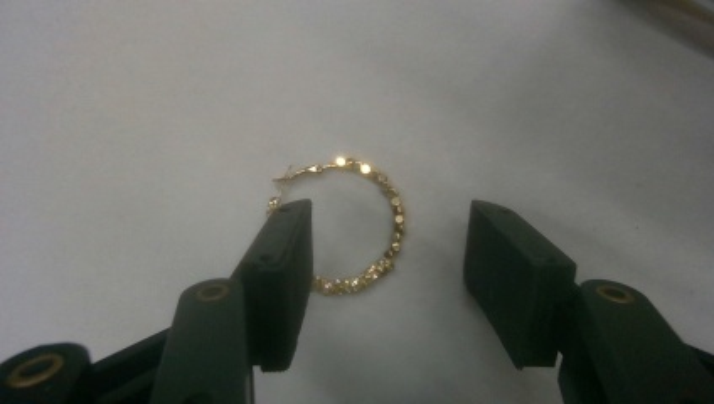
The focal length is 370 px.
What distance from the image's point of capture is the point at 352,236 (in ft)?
0.39

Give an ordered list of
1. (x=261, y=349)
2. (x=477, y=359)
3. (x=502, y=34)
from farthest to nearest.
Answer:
(x=502, y=34) → (x=477, y=359) → (x=261, y=349)

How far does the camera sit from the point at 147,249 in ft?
0.40

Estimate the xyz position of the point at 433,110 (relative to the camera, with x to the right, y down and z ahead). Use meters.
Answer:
(0.027, -0.032, 0.127)

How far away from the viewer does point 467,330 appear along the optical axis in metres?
0.11

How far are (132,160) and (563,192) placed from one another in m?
0.15

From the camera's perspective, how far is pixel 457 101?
12.7 centimetres

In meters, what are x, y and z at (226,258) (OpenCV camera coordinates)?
(-0.043, 0.019, 0.120)

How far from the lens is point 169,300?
0.12m

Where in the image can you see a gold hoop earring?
(371, 253)

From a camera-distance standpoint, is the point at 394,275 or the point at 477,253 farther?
the point at 394,275

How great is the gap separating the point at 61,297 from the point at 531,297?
143 mm

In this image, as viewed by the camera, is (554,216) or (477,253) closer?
(477,253)

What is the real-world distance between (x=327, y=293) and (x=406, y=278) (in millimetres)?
25

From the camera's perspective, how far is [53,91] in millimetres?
141

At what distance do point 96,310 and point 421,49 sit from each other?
143 mm

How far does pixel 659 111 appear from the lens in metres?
0.12

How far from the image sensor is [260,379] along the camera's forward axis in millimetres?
110
